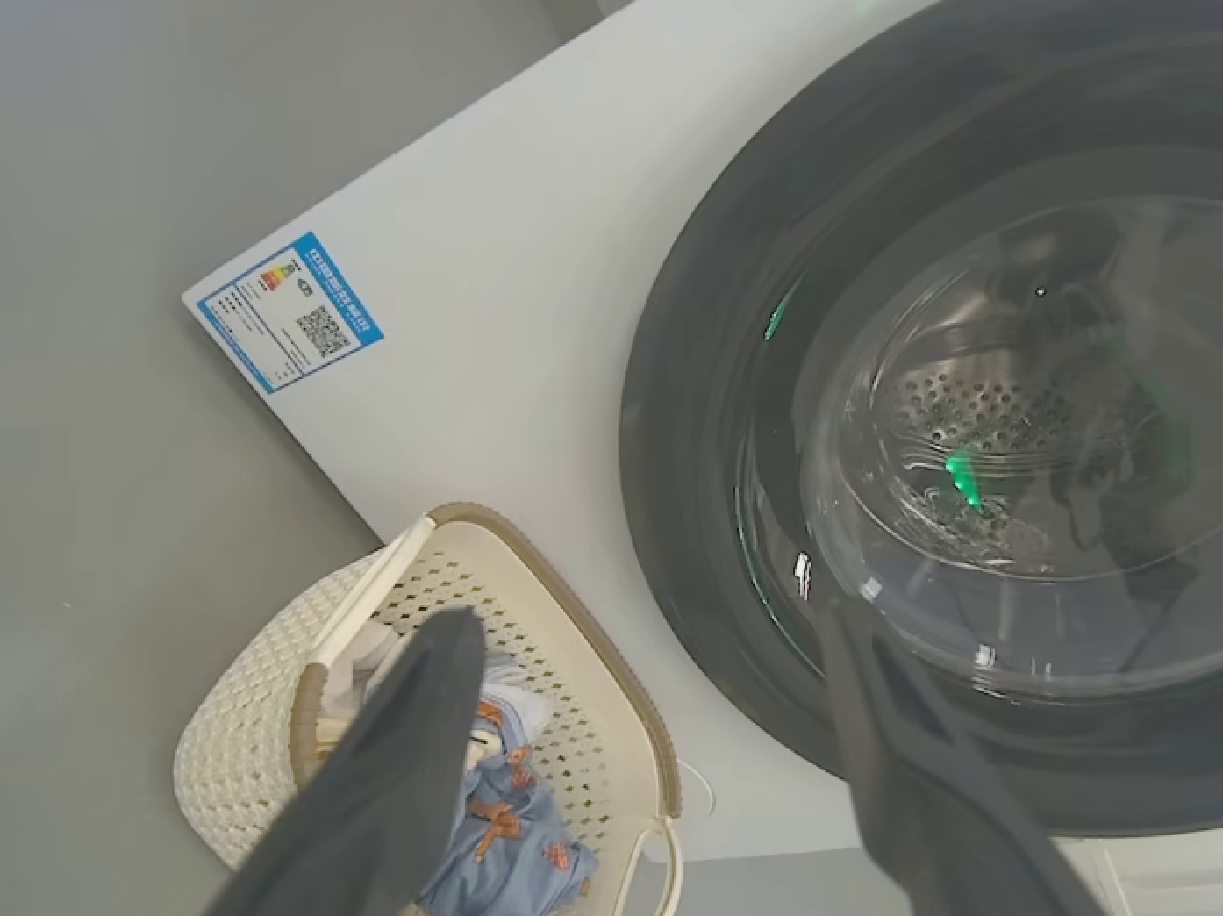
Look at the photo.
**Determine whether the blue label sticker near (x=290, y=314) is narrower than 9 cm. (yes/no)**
Yes.

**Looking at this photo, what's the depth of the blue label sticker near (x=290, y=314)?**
Approx. 47.6 cm.

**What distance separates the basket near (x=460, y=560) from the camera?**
Approx. 52.8 cm.

